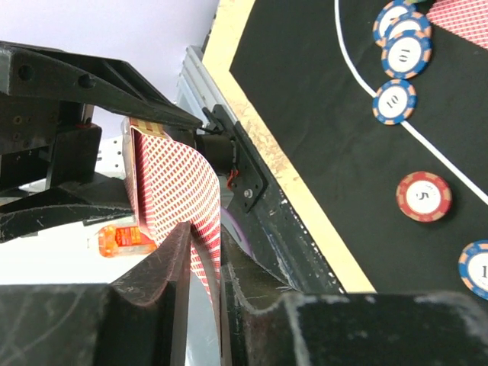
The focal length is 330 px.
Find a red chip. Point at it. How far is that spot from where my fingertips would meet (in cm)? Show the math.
Where the fingertips would meet: pixel (200, 246), depth ≈ 14.8 cm
Red chip: pixel (423, 194), depth ≈ 26.3 cm
Ahead = object depth − fingertip depth = 26.3 − 14.8 = 11.5 cm
Right of the fingertips ≈ 17.8 cm
Down from the fingertips ≈ -2.1 cm
Total distance = √(ahead² + right² + down²) = √(11.5² + 17.8² + (-2.1)²) = 21.3 cm
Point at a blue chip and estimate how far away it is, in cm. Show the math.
Position in the image: (394, 99)
Edges: (394, 79), (394, 123)
Span in the image = 123 − 79 = 44 px
True span ≈ 3.9 cm
Depth = focal length × true span / span in the image = 330 × 3.9 / 44 = 29.2 cm
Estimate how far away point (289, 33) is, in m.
0.421
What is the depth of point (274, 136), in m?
0.455
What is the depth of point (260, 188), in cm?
47.4
